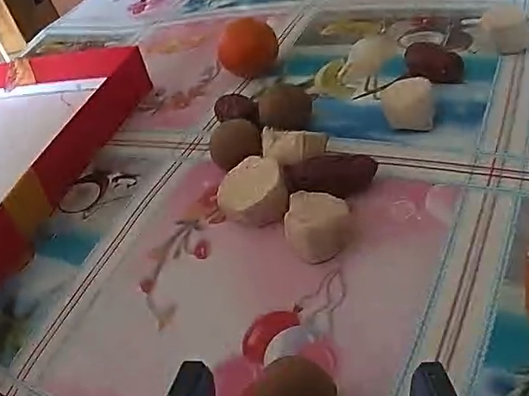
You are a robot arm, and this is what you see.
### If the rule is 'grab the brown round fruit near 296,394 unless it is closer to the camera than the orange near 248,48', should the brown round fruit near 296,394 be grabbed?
no

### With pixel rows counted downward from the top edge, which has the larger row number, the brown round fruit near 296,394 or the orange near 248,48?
the brown round fruit

